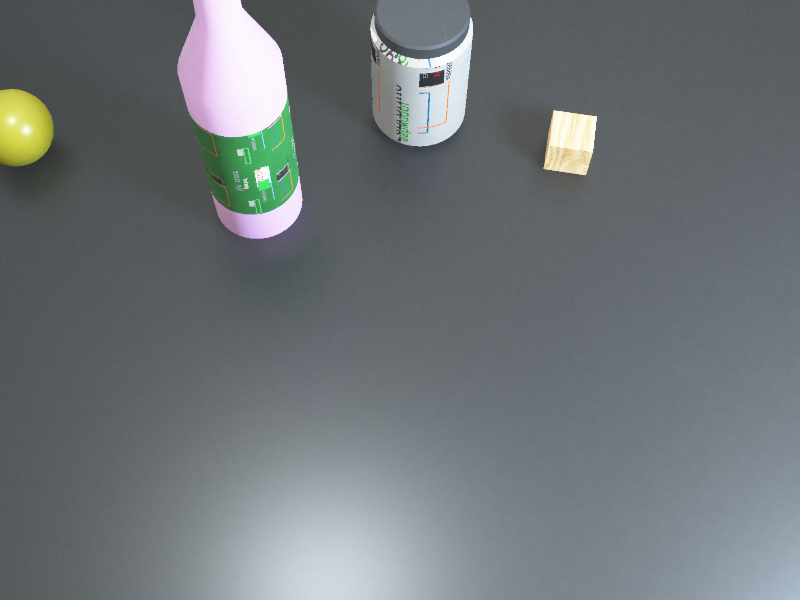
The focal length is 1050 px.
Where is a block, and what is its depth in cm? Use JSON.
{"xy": [570, 142], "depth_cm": 91.0}
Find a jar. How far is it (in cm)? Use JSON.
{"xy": [420, 68], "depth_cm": 84.9}
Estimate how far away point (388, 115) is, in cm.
92.2
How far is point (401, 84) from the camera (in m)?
0.873
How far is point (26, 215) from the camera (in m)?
0.918
